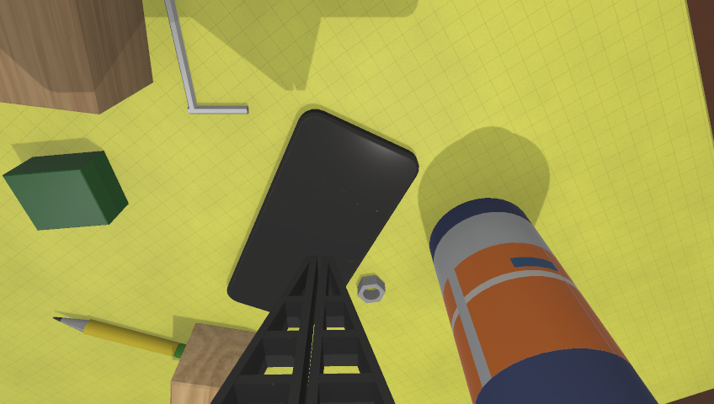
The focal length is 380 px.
Which is farther out, the block at (72,53) or the pen at (125,336)?
(A) the pen (B) the block
(A)
Who is nearer to the camera, the phone at (322,205) or the cube at (207,363)?
(A) the cube (B) the phone
(B)
How far is pixel (85,232) away from the block at (72,53)?
(A) 0.14 m (B) 0.22 m
(A)
